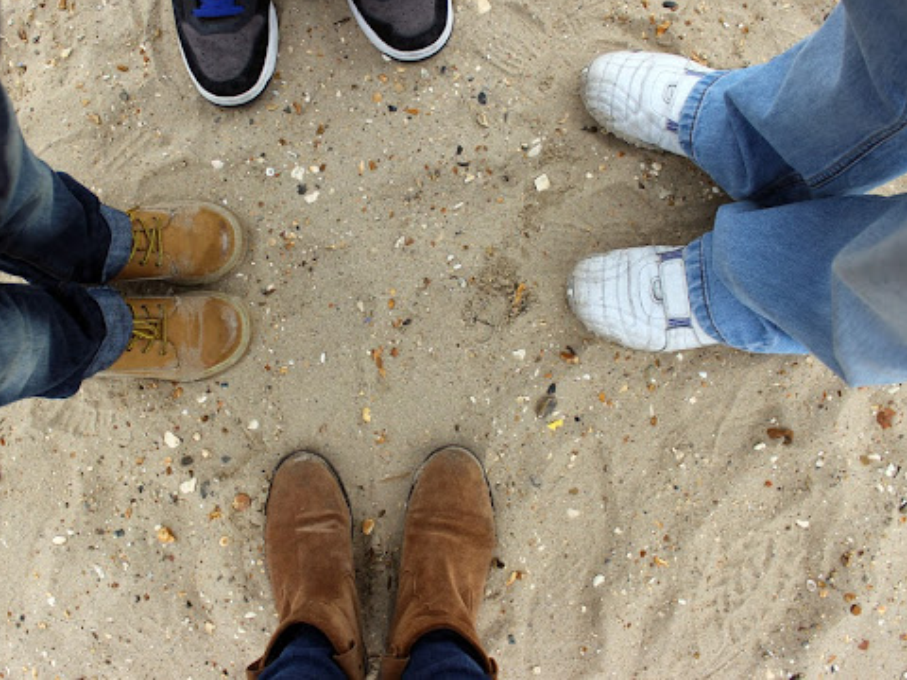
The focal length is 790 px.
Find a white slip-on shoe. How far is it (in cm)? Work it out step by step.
Position in the image: (637, 299)
Edges: (571, 272), (720, 342)
Size in pixels = sqrt((720 - 571)^2 + (342 - 272)^2) = 165 px
Real size ≈ 17.4 cm
Depth = focal length * real size / size in pixels = 790 * 17.4 / 165 = 83.3 cm
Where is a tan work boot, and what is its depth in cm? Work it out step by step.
Position in the image: (184, 337)
Edges: (101, 373), (250, 320)
Size in pixels = sqrt((250 - 101)^2 + (373 - 320)^2) = 158 px
Real size ≈ 16.9 cm
Depth = focal length * real size / size in pixels = 790 * 16.9 / 158 = 84.5 cm
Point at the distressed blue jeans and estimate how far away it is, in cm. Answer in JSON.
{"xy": [36, 308], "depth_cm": 66.5}
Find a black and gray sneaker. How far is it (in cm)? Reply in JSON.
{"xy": [227, 8], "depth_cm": 86.3}
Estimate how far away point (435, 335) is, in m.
0.889
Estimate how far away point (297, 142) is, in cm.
91.9
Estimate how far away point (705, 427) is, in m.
0.882
